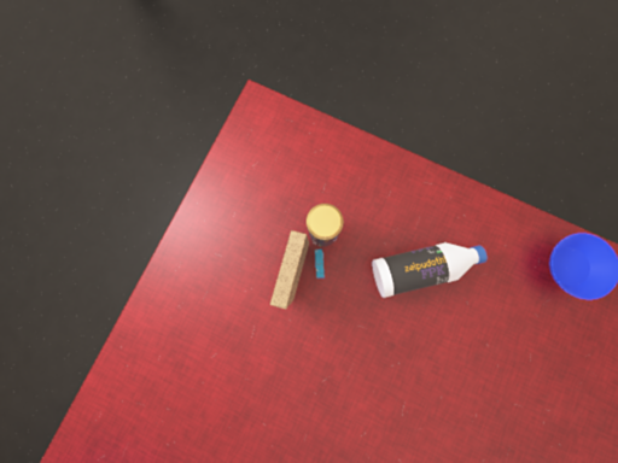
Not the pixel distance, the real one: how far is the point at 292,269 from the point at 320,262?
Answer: ~13.0 cm
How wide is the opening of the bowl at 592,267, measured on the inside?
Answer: ~10.8 cm
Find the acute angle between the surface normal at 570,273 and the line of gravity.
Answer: ~0 degrees
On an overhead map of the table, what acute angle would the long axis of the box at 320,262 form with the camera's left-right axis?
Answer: ~86 degrees
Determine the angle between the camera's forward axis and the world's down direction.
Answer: ~7 degrees
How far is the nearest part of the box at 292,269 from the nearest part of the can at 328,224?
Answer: ~0.6 cm
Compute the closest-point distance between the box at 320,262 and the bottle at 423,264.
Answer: ~8.7 cm
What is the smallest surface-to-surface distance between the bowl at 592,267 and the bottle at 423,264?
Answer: ~10.7 cm
